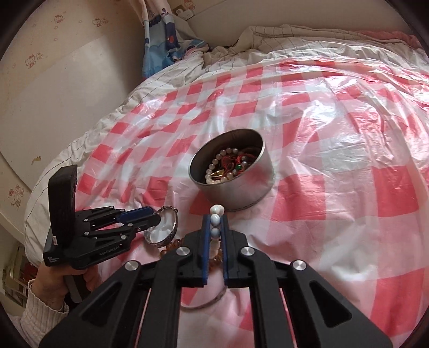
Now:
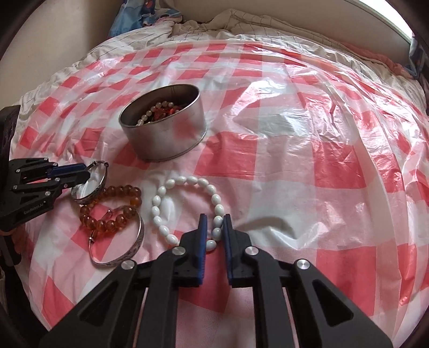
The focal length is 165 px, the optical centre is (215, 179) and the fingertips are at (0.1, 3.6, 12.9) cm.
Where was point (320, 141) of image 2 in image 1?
[378, 168]
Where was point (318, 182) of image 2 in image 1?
[380, 212]
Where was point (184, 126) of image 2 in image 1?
[257, 176]
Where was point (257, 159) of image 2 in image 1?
[326, 198]
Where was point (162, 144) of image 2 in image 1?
[238, 196]
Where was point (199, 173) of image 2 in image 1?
[276, 219]
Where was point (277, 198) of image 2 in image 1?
[347, 234]
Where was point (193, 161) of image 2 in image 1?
[269, 208]
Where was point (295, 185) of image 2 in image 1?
[361, 218]
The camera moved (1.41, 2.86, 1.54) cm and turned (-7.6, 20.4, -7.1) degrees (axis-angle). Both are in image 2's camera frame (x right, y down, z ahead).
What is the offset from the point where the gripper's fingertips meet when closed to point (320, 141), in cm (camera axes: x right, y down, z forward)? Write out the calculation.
Same point in image 1: (378, 168)
Lens distortion: too large to triangulate
Depth by eye ≈ 14.1 cm
Right of the camera ≈ 10.8 cm
Down from the camera ≈ -3.9 cm
Offset = (right, down, depth) − fingertips = (10.8, -3.9, 14.1) − (0.1, 3.6, 12.9) = (10.7, -7.5, 1.2) cm
Between the fingers? no
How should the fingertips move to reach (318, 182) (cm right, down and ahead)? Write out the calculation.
Same point in image 1: (380, 212)
Lens distortion: too large to triangulate
Depth by eye ≈ 12.0 cm
Right of the camera ≈ 8.7 cm
Down from the camera ≈ 0.3 cm
Offset = (right, down, depth) − fingertips = (8.7, 0.3, 12.0) − (0.1, 3.6, 12.9) = (8.6, -3.3, -0.9) cm
Between the fingers? no
